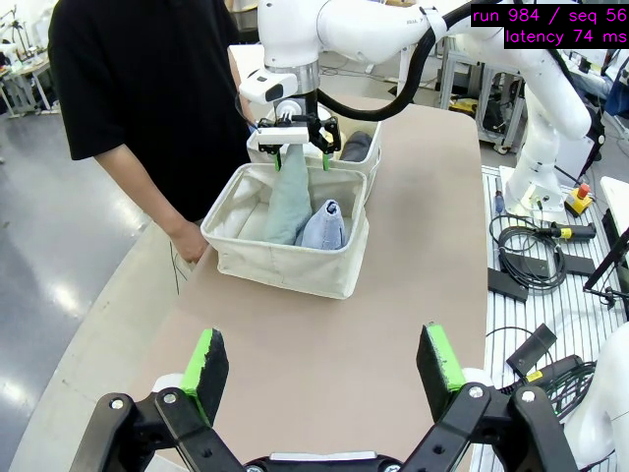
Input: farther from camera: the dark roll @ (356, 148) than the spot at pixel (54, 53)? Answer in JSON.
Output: {"answer": true}
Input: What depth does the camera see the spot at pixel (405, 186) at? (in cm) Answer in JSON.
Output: {"answer_cm": 86.1}
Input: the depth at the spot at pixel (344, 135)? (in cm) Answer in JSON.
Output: {"answer_cm": 91.7}
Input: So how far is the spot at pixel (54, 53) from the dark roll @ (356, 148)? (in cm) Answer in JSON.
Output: {"answer_cm": 71.2}
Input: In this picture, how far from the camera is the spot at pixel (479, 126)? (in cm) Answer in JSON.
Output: {"answer_cm": 243.1}
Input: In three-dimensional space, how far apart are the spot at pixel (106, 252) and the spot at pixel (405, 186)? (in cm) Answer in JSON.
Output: {"answer_cm": 188.9}
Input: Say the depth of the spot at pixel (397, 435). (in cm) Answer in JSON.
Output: {"answer_cm": 49.4}
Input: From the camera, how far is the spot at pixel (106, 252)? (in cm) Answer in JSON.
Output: {"answer_cm": 196.7}
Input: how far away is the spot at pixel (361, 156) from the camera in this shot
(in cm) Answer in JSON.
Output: {"answer_cm": 82.0}
